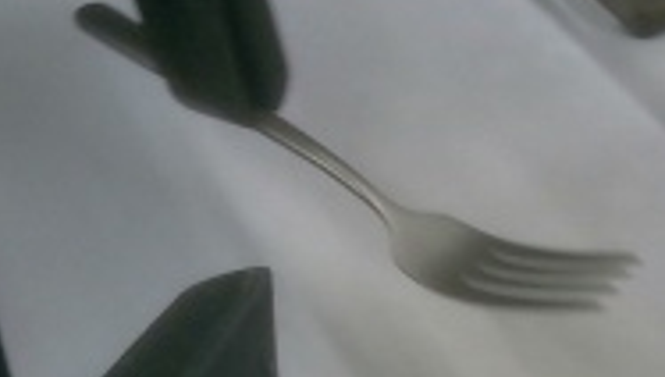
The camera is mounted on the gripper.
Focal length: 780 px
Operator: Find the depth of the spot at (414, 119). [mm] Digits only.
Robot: 298
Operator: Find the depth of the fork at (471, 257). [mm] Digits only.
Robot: 252
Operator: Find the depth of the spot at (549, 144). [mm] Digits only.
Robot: 283
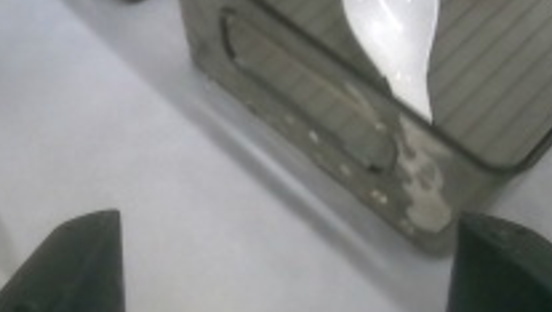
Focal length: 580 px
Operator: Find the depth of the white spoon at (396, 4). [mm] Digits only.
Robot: 272
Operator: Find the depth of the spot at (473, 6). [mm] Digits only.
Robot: 293
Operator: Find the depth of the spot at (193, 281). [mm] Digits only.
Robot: 228
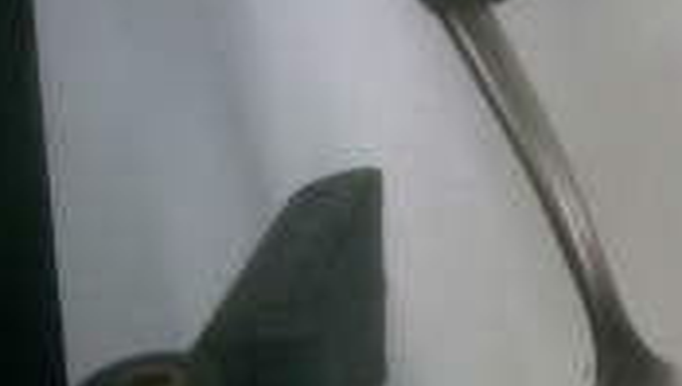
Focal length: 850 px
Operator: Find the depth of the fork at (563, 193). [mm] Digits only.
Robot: 103
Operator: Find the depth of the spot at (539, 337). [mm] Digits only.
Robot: 176
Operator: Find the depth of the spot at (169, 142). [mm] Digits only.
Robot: 181
